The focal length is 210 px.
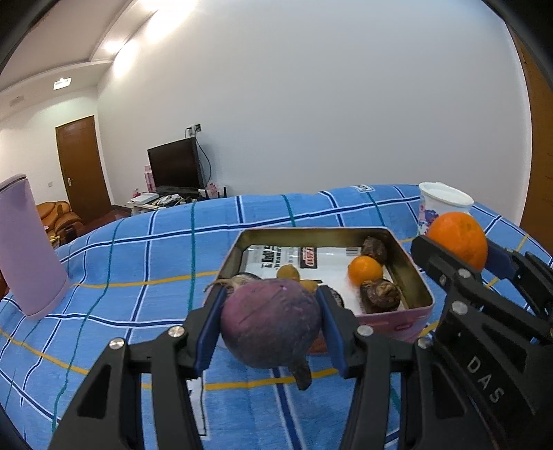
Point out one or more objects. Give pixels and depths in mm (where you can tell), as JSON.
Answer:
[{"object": "white label", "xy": [198, 404], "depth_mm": 117}, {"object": "tall lilac jug", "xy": [29, 249]}, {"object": "rectangular tin", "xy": [420, 281], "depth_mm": 161}, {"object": "dark purple round fruit", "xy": [269, 322], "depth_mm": 81}, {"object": "blue checked cloth", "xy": [138, 249], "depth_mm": 293}]

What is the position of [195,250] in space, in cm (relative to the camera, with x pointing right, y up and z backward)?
(-11.2, -2.0, -30.0)

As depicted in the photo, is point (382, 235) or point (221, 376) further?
point (382, 235)

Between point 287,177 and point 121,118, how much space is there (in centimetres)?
270.4

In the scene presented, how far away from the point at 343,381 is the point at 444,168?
124.9 cm

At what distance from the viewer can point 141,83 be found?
1.656 m

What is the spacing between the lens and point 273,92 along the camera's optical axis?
3.758 feet

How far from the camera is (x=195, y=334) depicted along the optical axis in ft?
0.242

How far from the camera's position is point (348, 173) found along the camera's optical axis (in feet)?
3.831

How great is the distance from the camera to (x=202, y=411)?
113 mm

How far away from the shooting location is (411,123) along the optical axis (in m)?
0.832

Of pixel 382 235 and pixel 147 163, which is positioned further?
pixel 147 163

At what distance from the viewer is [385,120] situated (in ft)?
2.980

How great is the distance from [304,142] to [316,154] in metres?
0.109

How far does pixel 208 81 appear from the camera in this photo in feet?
4.295

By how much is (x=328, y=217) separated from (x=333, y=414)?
274mm

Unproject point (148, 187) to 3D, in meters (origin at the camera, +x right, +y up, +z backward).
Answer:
(-1.460, 0.595, -2.169)

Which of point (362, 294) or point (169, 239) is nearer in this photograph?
point (362, 294)
